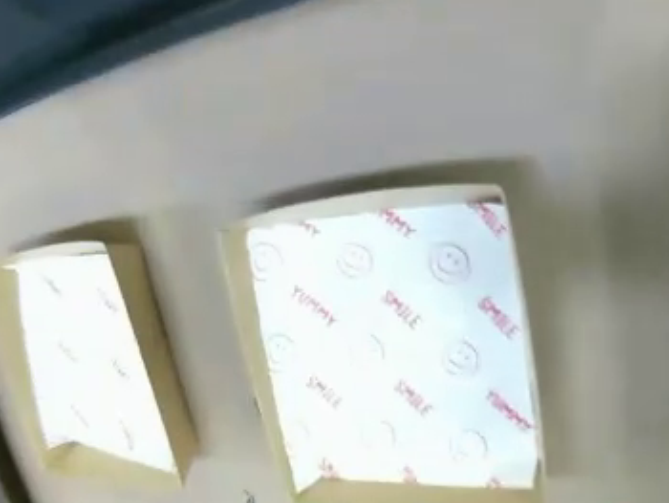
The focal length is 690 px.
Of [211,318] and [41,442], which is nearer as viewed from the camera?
[211,318]

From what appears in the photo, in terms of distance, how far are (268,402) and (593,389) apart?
0.511 feet

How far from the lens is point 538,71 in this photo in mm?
256

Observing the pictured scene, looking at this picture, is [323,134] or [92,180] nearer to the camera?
[323,134]

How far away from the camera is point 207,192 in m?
0.341

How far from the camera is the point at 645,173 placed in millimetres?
246

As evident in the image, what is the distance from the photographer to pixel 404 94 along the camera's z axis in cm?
28.4

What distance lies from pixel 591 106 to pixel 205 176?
0.184 meters

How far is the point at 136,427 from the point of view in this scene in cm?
40.9

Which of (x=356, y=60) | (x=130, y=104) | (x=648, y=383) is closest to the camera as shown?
(x=648, y=383)

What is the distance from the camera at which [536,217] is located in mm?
270

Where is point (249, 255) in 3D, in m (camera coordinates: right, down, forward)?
(-0.041, 0.001, 0.334)

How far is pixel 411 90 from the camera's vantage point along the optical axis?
0.925 ft

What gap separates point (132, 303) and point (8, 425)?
0.728 feet

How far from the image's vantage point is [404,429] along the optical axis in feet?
1.054

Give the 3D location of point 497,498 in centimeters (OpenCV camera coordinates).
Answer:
(7.4, 11.2, 29.6)

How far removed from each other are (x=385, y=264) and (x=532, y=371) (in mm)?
79

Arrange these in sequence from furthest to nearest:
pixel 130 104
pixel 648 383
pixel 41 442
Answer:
pixel 41 442
pixel 130 104
pixel 648 383

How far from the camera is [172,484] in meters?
0.376

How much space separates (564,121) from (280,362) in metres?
0.177

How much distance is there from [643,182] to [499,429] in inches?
4.98

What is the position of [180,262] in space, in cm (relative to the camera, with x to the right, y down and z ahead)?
(-8.1, 0.5, 35.9)

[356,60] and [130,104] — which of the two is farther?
[130,104]
